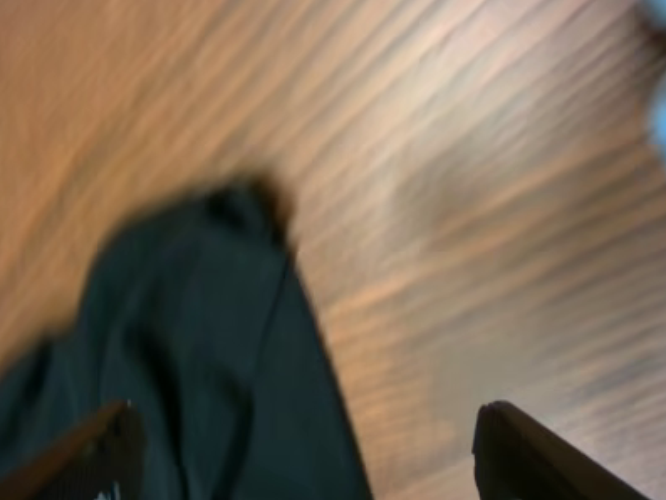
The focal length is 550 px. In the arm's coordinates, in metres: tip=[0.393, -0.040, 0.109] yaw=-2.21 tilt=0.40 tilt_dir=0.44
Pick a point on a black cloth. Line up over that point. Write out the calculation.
Black cloth: pixel (190, 343)
Where the gripper would land: (420, 252)
Offset right in the picture ≈ -0.102 m
Offset up in the picture ≈ -0.054 m
Picture right, in the arm's axes = (cos(yaw), sin(yaw)) = (cos(-2.21), sin(-2.21)) = (-0.597, -0.803)
Picture up, in the arm's axes = (-sin(yaw), cos(yaw)) = (0.803, -0.597)
Move = offset right · picture right + offset up · picture up = -0.102 · (-0.597, -0.803) + (-0.054) · (0.803, -0.597) = (0.018, 0.114) m
New position = tip + move = (0.393, -0.040) + (0.018, 0.114) = (0.411, 0.074) m
Distance to move = √(0.018² + 0.114²) = 0.115 m
Lined up before the move (within 0.02 m)? 0.115 ≥ 0.02, so no
